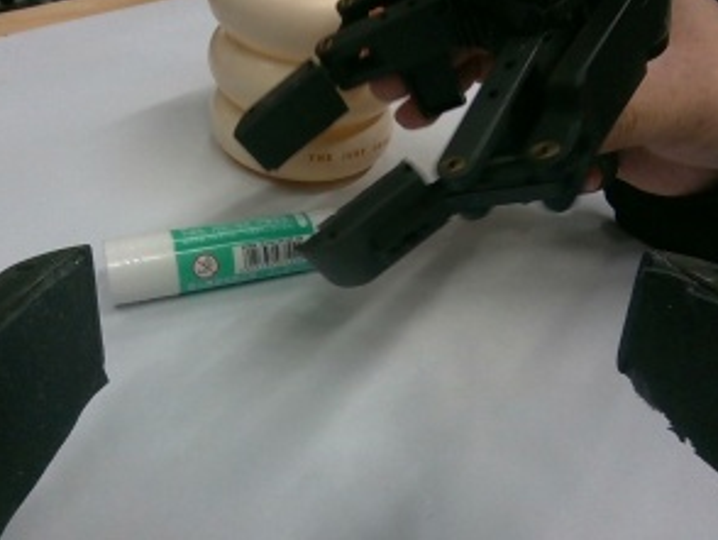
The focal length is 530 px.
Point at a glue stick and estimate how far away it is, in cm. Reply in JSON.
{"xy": [179, 262], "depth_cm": 20.0}
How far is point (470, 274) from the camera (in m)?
0.24
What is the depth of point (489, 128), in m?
0.14
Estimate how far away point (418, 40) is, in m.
0.18
